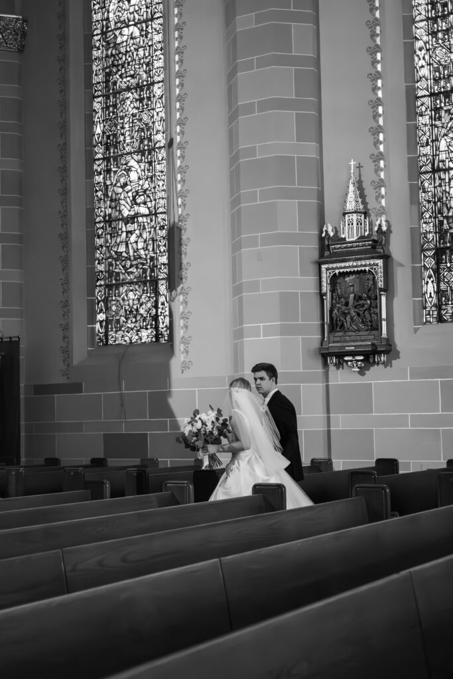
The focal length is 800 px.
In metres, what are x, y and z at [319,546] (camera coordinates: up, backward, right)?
(-0.77, -2.95, 0.34)

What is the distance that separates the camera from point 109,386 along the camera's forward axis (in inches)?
406

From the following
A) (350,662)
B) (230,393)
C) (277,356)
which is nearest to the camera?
(350,662)

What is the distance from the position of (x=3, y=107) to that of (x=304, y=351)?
573 centimetres

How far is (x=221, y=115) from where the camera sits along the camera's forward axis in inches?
381

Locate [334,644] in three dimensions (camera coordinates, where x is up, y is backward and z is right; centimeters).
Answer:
(-81, -211, 29)

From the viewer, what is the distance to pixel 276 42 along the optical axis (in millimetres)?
9125

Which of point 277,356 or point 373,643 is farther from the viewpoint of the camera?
point 277,356

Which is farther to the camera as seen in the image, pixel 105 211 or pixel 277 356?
pixel 105 211

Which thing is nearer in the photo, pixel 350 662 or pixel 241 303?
pixel 350 662

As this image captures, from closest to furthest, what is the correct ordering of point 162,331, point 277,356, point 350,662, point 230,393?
1. point 350,662
2. point 230,393
3. point 277,356
4. point 162,331

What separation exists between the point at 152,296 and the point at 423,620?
27.4ft

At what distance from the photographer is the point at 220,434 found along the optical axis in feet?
18.7

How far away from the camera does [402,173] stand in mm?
8930

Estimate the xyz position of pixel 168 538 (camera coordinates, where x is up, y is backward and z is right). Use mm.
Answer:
(-763, -3047, -223)

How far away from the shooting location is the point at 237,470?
555cm

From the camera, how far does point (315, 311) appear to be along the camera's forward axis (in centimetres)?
890

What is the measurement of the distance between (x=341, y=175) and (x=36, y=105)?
472 centimetres

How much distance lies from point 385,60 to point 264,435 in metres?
5.34

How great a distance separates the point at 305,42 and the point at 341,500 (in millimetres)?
6735

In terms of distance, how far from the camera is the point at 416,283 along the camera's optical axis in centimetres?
879

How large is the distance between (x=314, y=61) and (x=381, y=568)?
7.26m

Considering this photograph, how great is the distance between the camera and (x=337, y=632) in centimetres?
212
